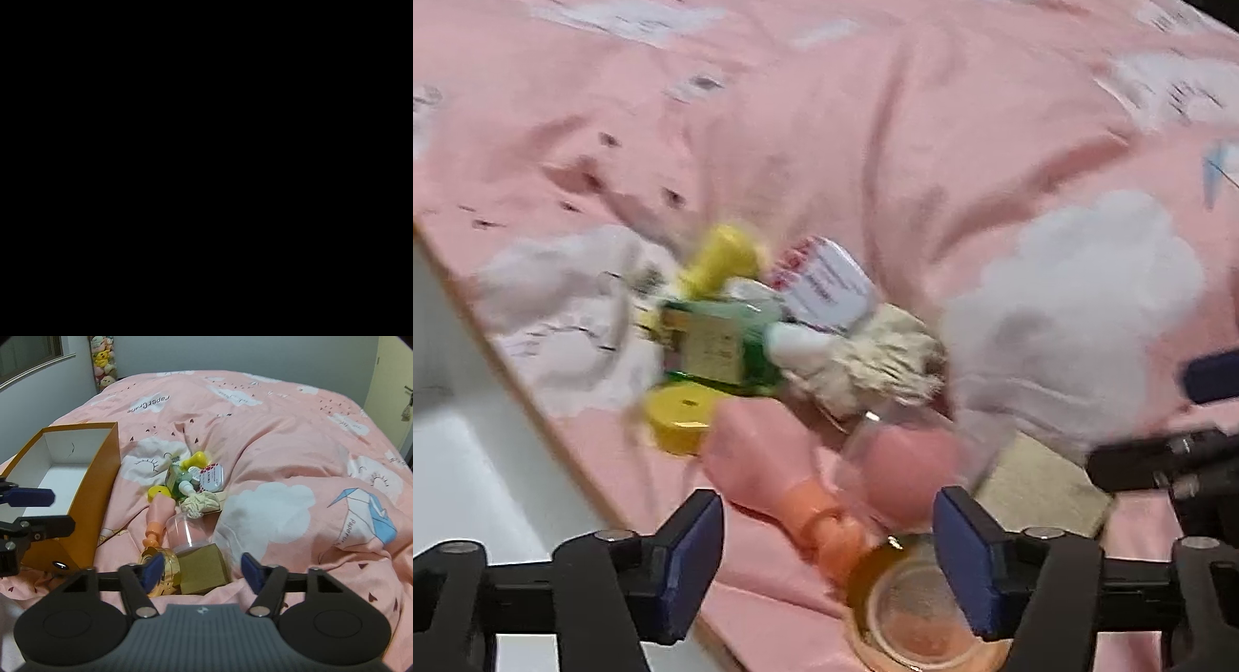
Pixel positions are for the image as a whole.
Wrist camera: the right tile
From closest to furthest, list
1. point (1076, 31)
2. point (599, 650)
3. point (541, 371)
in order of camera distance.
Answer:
1. point (599, 650)
2. point (541, 371)
3. point (1076, 31)

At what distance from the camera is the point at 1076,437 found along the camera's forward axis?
0.33 metres

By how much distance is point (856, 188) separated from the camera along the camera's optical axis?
423 mm

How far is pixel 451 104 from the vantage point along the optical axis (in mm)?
548

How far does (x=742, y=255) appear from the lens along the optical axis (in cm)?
43.3

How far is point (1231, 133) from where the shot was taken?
361 millimetres

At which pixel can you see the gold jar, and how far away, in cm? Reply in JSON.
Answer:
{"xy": [918, 614], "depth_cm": 27.7}

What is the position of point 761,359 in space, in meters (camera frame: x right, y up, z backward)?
(-0.033, -0.013, -0.369)

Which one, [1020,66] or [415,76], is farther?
[415,76]

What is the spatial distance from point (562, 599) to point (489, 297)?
35.2 centimetres

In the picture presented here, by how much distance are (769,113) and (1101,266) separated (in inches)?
9.55

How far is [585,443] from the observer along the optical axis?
0.34m

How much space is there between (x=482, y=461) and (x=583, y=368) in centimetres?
8.0

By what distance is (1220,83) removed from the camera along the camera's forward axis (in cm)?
55.3

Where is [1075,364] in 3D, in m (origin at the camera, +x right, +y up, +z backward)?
(0.119, -0.014, -0.328)

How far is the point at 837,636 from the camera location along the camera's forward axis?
289mm

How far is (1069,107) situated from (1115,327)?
17.1cm

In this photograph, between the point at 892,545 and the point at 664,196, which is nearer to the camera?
the point at 892,545
